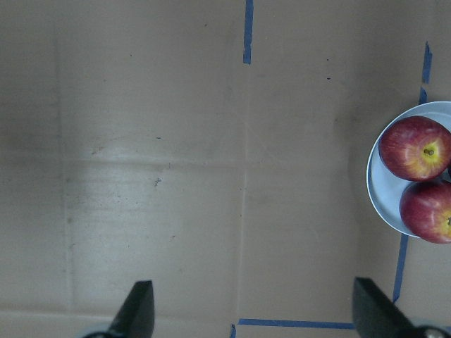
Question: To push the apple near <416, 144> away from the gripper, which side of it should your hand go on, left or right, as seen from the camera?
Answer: Left.

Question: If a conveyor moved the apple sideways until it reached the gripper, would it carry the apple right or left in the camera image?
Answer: Left.

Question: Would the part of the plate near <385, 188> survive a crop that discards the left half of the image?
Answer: Yes.

